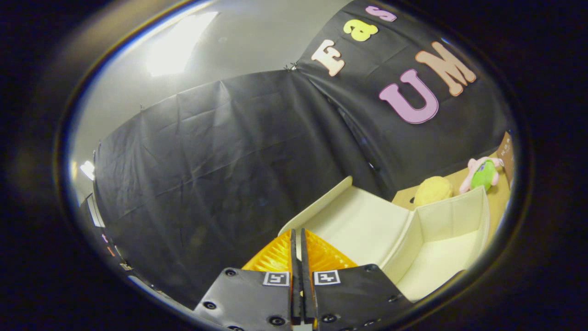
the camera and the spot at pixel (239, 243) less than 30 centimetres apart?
No.

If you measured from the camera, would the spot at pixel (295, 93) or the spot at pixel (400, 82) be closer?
spot at pixel (400, 82)

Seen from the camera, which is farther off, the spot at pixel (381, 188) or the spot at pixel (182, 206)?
spot at pixel (381, 188)

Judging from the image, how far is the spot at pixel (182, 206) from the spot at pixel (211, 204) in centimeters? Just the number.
16.2

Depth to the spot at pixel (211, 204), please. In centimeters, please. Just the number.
61.1

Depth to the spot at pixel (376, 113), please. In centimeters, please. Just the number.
82.5

